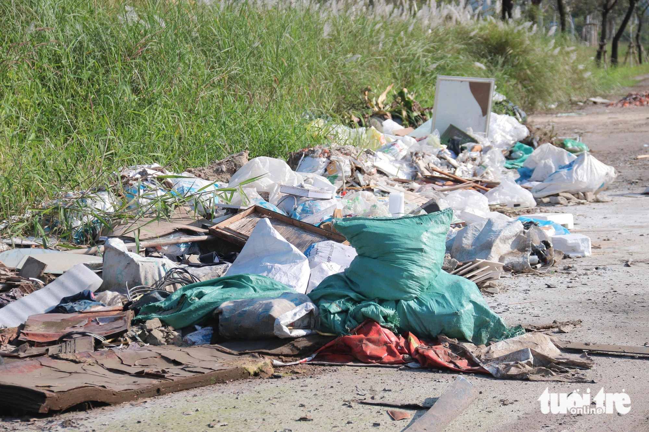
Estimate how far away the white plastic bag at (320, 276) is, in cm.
751.2
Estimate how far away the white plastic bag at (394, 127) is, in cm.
1695.3
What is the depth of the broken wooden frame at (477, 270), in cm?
798.8
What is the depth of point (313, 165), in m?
11.758
